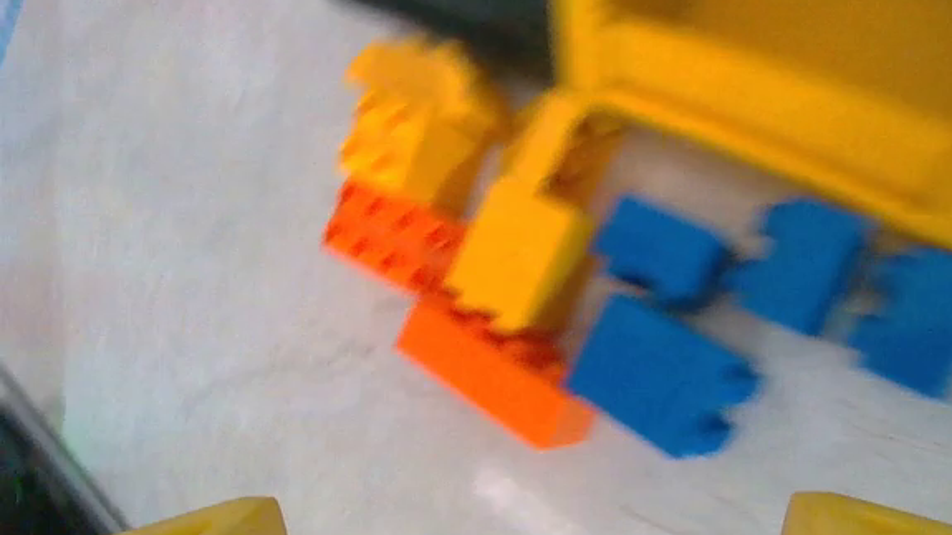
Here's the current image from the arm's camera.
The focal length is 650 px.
Seen from the wrist camera, is moving the blue brick at pixel x=668, y=381 toward the orange brick at pixel x=514, y=376 a move to the right or to the left? Answer in JSON.
Answer: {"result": "left"}
in the photo, does the yellow-orange rectangular plastic bin at pixel x=830, y=42 have to go down or up to get to the blue brick at pixel x=668, y=381? Answer in JSON.
Answer: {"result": "down"}
Does shifting the gripper rightward move it away from the yellow-orange rectangular plastic bin at pixel x=830, y=42? Answer in JSON.
Answer: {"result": false}
The yellow-orange rectangular plastic bin at pixel x=830, y=42 doesn't move. Which direction in the frame, up or down, does the orange brick at pixel x=514, y=376 have to travel to reach it? Answer in JSON.
Answer: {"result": "up"}
Would a 50 millimeters advance along the gripper axis move the fingertips beyond the level of the orange brick at pixel x=514, y=376? Answer in JSON.
Answer: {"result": false}
